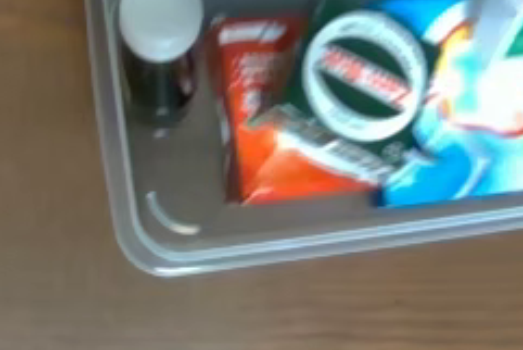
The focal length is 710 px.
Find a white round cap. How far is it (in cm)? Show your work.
Location: (161, 1)
Endpoints: (120, 14), (202, 14)
Size in the image = 202 - 120 = 82 px
Physical size: about 2.9 cm
Distance = focal length * physical size / size in the image = 710 * 2.9 / 82 = 25.1 cm
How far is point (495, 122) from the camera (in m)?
0.341
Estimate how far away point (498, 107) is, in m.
0.341
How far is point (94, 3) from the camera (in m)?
0.262
